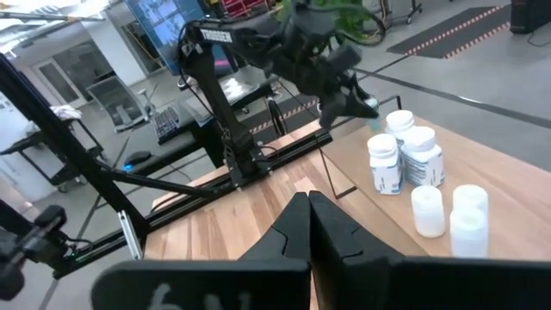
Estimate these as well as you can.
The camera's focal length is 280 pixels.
[INFO] width (the white cap near [381, 143]) (mm): 39
[INFO] the white medicine bottle near [400, 121] to the white cap near [381, 143] dist (mm): 60
[INFO] depth reading for the white medicine bottle near [400, 121] (mm): 425
[INFO] deeper of the white-capped bottle near [427, 205] and the white cap near [381, 143]: white cap
